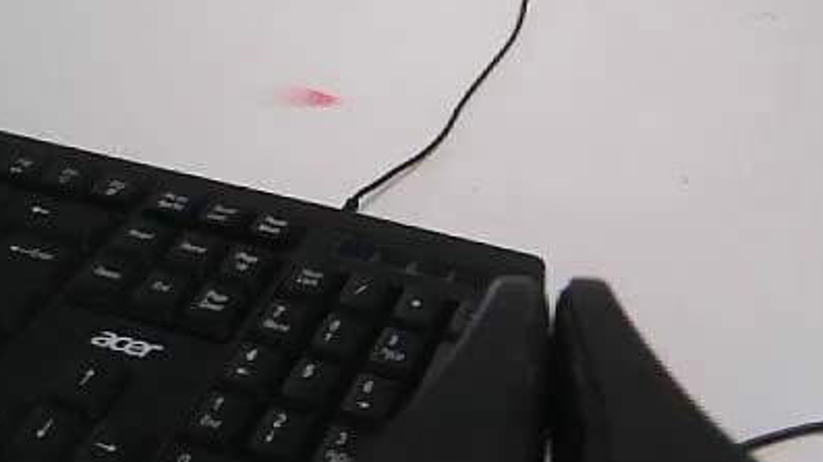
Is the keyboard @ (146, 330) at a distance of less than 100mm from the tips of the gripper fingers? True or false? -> false
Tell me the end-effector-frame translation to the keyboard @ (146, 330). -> left by 122mm / down by 100mm / forward by 177mm
